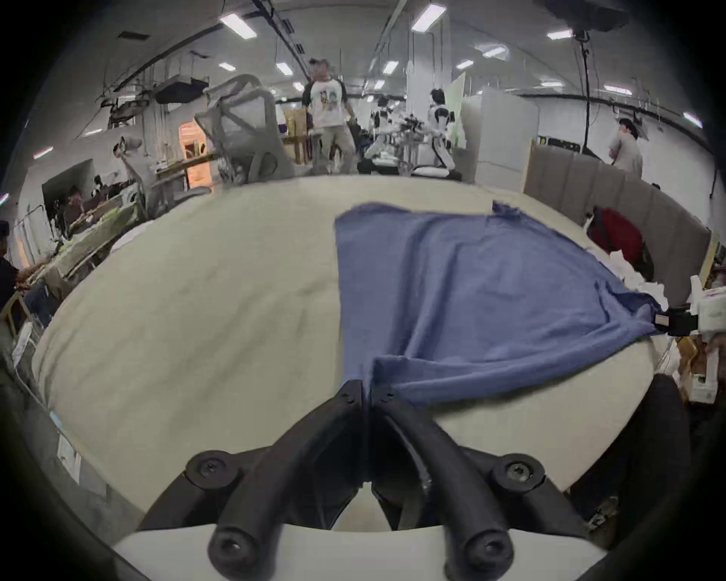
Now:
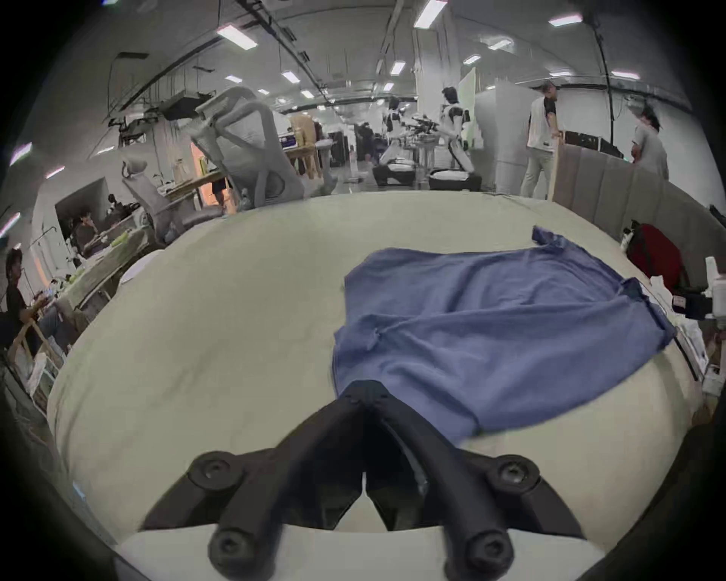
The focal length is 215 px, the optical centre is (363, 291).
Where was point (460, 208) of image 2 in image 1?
[433, 188]
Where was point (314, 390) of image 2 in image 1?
[310, 274]
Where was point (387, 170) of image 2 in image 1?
[370, 164]
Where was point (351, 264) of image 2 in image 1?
[339, 214]
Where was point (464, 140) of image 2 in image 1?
[447, 139]
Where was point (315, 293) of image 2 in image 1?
[311, 228]
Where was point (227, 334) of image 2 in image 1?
[235, 253]
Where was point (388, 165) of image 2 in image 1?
[372, 159]
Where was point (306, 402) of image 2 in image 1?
[305, 280]
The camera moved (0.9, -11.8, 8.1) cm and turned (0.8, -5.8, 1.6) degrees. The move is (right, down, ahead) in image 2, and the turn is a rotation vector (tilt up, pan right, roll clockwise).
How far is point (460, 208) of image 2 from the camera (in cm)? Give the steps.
Match in image 1: (433, 188)
Lens distortion: too large to triangulate
Estimated depth: about 65.5 cm
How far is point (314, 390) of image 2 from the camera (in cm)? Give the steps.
Match in image 1: (310, 274)
Lens distortion: too large to triangulate
Estimated depth: about 20.1 cm
